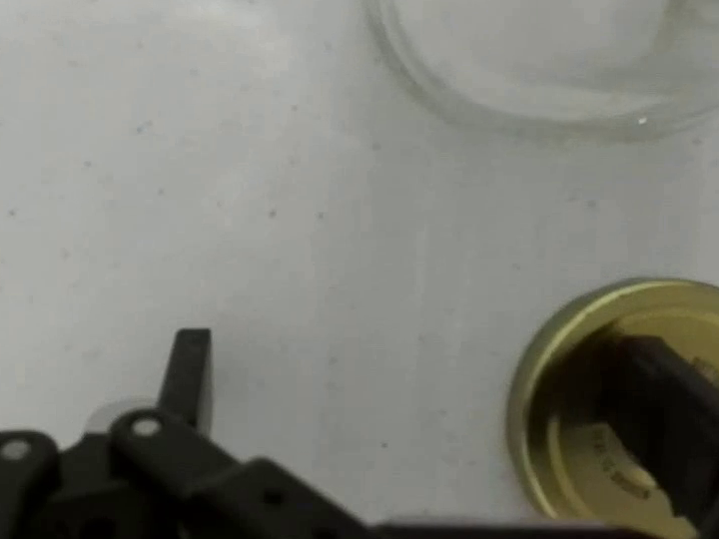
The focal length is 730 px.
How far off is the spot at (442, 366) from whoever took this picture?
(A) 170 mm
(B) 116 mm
(A) 170 mm

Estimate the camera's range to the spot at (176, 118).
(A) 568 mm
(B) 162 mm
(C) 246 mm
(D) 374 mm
(B) 162 mm

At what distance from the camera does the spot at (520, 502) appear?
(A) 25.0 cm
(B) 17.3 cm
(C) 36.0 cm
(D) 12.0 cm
(B) 17.3 cm

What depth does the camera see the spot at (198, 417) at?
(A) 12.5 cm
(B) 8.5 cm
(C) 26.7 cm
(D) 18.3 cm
(A) 12.5 cm

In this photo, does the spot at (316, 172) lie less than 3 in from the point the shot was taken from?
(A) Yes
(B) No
(B) No

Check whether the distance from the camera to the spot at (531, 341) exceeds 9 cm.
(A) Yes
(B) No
(A) Yes

